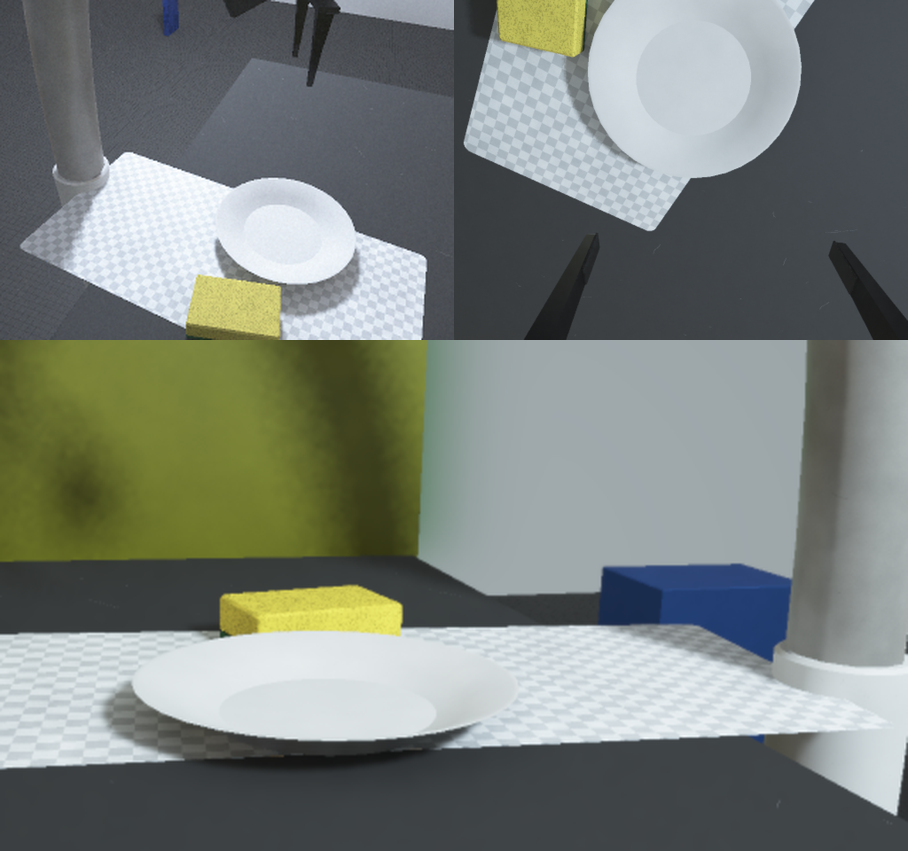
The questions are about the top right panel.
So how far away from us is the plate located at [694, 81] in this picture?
Somewhere near 33.0 centimeters.

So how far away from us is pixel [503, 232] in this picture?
Somewhere near 44.5 centimeters.

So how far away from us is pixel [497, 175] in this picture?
Somewhere near 39.8 centimeters.

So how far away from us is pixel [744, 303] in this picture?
Somewhere near 50.7 centimeters.

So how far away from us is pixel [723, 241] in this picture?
Somewhere near 44.3 centimeters.

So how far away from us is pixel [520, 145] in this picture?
Somewhere near 37.6 centimeters.

